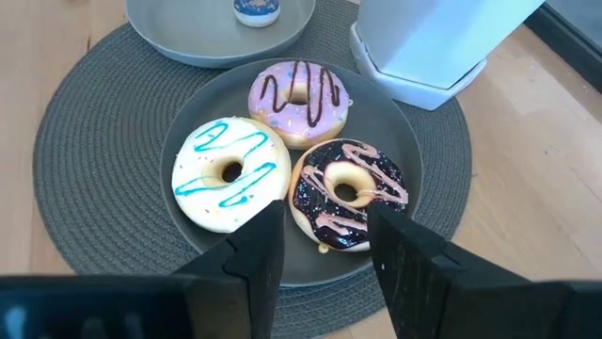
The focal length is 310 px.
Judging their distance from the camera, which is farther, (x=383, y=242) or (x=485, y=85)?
(x=485, y=85)

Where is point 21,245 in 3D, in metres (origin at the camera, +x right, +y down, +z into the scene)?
(-0.194, 0.052, 0.209)

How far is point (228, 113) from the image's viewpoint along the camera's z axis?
270 mm

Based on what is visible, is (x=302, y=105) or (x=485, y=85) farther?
(x=485, y=85)

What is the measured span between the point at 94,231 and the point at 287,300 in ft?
0.478

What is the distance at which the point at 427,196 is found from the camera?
24.3 centimetres

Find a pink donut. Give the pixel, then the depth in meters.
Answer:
[300,99], 0.253 meters

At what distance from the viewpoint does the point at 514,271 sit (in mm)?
218

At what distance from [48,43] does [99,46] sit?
51 millimetres

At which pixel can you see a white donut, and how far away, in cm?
[229,176], 22.5 cm

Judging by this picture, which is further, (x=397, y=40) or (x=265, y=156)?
(x=397, y=40)

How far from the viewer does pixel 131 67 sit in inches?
11.60

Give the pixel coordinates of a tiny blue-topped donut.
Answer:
(256, 8)

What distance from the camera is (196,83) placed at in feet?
0.950

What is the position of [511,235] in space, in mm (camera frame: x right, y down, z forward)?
(161, 51, 231)

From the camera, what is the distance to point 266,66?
0.921 ft

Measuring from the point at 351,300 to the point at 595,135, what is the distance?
0.933 feet

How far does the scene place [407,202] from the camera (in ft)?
0.716

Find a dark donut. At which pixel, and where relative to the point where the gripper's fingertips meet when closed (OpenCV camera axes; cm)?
[348,192], offset (2.5, -0.1, 12.1)

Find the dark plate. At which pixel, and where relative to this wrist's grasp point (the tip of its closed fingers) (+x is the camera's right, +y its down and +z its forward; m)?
(211,105), offset (-0.090, -0.075, 0.159)

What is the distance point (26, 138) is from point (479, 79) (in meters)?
0.423

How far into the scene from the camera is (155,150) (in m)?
0.251
